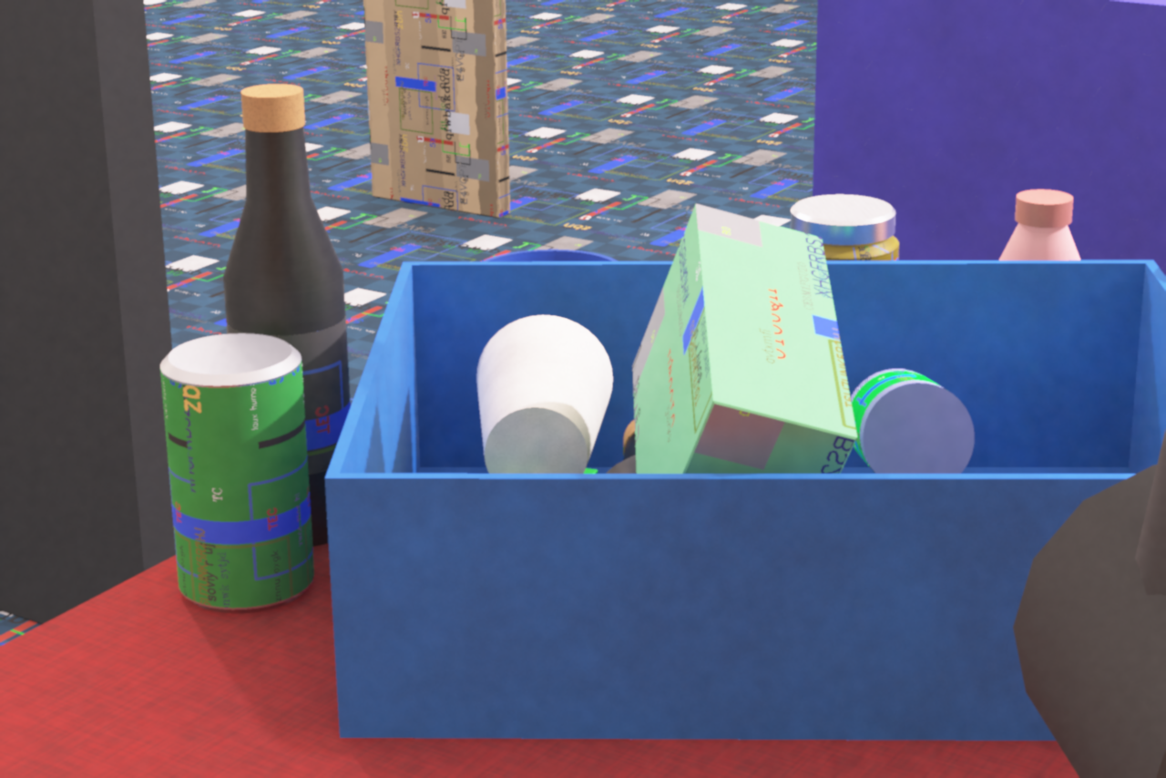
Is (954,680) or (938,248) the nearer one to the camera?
(954,680)

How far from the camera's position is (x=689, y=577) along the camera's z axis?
0.90m

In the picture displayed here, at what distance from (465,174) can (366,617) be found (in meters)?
3.10

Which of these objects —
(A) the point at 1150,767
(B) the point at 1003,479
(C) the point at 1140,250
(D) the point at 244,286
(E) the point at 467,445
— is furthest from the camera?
(C) the point at 1140,250

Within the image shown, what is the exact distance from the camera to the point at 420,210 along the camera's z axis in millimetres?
4013

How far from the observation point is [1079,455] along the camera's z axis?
1189 mm

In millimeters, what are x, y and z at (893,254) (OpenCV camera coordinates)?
(171, -74, 1197)

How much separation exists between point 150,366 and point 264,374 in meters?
1.28

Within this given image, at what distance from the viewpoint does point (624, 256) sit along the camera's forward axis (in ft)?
12.23

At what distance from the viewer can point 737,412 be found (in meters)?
0.88

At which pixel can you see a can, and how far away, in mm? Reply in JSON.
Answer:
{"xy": [238, 472], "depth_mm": 1013}

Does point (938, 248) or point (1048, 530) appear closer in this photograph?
point (1048, 530)

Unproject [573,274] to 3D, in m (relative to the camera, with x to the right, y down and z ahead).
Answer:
(-0.005, -0.061, 1.161)

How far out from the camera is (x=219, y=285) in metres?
3.60

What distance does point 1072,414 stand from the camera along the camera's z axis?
1.18 m

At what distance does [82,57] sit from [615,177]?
2.17 meters

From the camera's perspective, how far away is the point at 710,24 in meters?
5.67

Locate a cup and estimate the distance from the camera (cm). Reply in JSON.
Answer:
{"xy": [542, 396], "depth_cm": 106.0}

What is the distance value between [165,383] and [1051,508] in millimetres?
410
